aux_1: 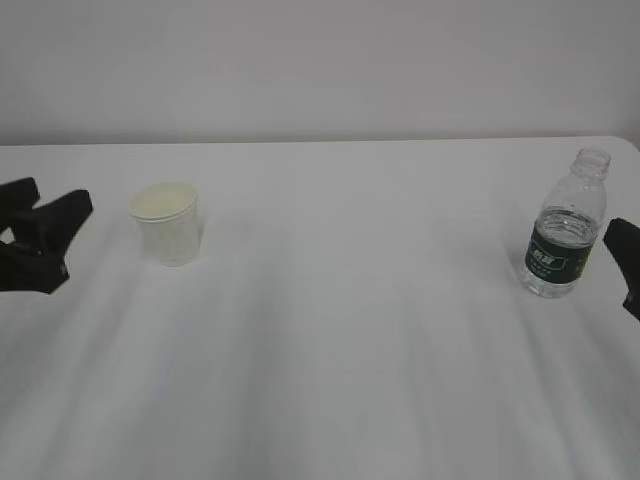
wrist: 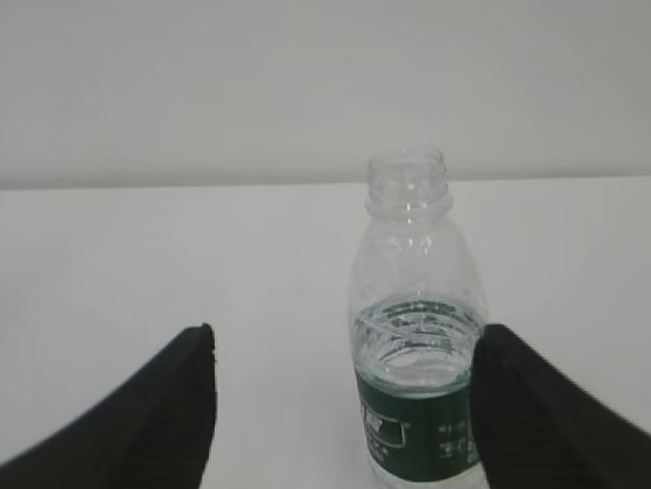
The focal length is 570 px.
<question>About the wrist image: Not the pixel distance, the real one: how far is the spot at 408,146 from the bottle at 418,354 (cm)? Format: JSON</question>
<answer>{"value_cm": 33.6}</answer>
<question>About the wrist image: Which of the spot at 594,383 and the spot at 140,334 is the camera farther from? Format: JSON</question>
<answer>{"value": "spot at 140,334"}</answer>
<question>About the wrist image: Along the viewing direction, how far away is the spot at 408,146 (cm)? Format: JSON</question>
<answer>{"value_cm": 54.0}</answer>
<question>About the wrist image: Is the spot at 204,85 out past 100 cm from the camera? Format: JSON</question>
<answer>{"value": false}</answer>
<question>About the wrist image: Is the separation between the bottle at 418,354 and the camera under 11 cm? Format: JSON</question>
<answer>{"value": false}</answer>
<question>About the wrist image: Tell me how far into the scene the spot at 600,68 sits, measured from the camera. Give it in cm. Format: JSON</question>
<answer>{"value_cm": 47.1}</answer>
